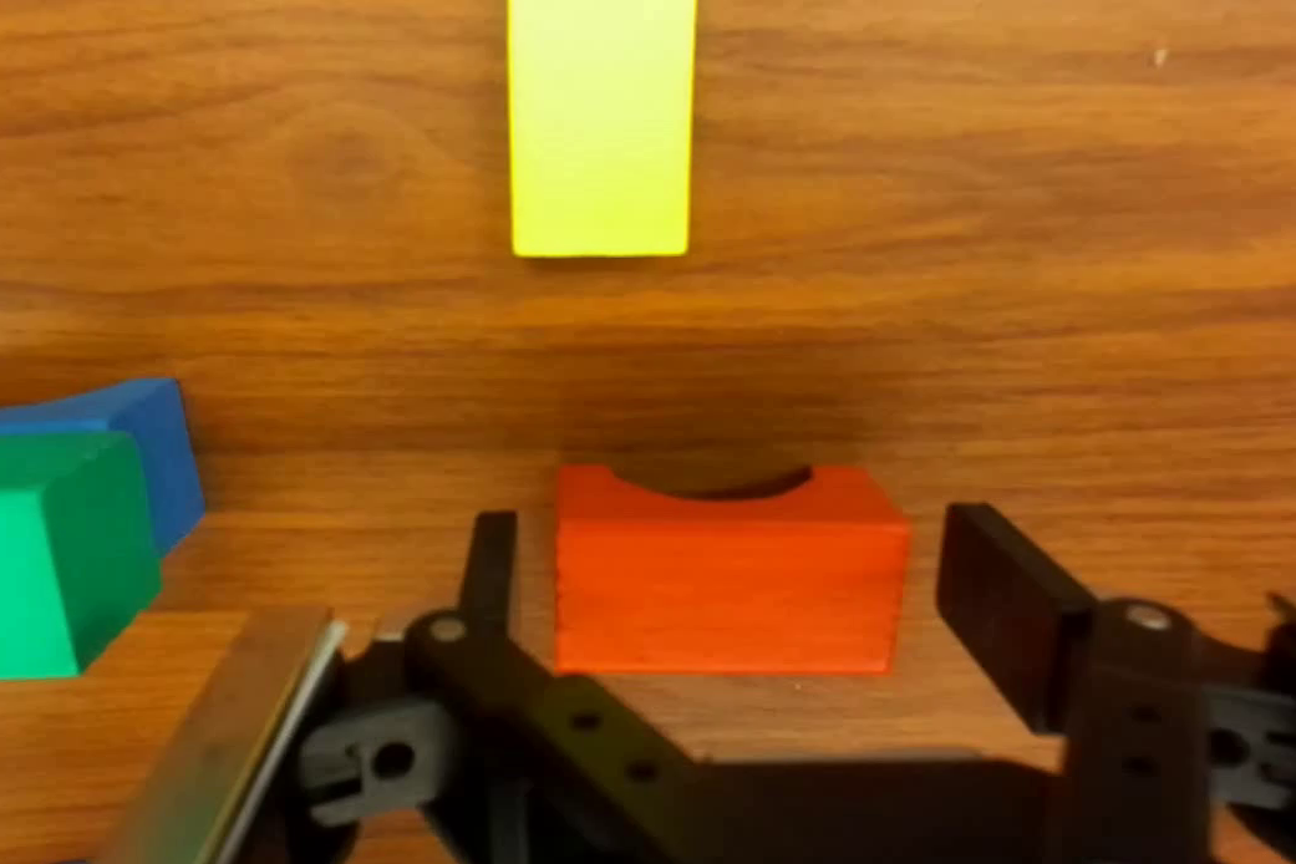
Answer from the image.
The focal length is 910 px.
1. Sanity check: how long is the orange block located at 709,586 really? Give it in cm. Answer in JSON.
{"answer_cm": 6.0}
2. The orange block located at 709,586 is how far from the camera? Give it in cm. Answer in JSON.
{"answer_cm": 16.0}
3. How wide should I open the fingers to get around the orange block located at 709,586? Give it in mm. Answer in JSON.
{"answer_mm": 31}
